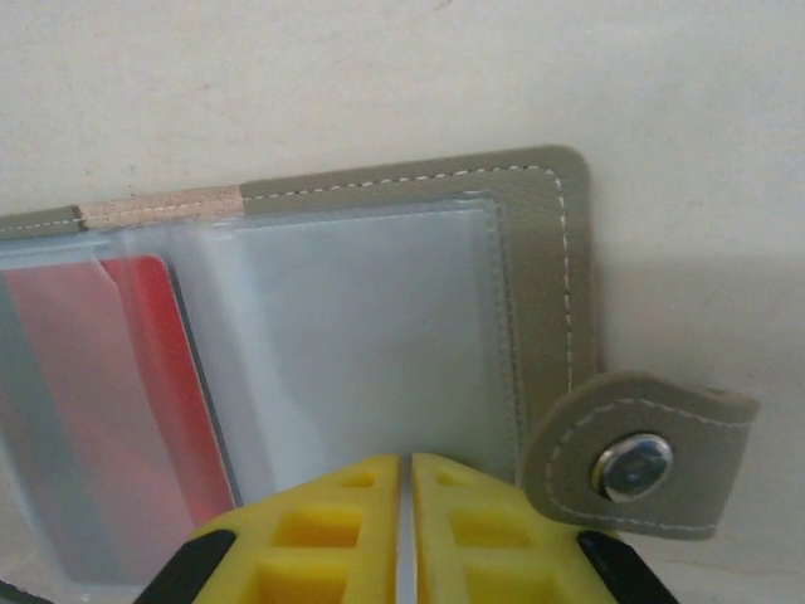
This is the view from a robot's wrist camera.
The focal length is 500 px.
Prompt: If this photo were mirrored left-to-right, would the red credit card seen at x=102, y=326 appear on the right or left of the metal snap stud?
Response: right

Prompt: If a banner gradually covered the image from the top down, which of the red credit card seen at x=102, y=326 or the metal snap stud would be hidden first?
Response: the red credit card

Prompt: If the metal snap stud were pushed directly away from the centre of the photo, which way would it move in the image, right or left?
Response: right

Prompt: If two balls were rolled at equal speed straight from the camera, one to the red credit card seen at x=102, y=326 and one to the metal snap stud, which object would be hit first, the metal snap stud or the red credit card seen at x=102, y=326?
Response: the metal snap stud

